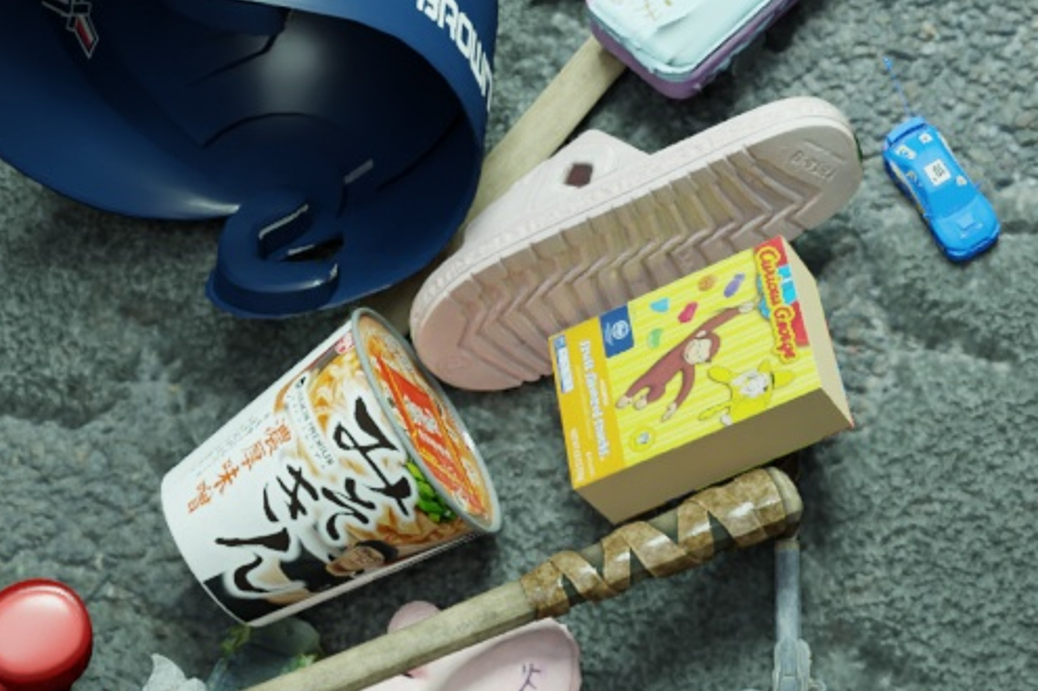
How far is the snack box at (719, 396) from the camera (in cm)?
90.8
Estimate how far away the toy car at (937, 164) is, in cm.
94.8
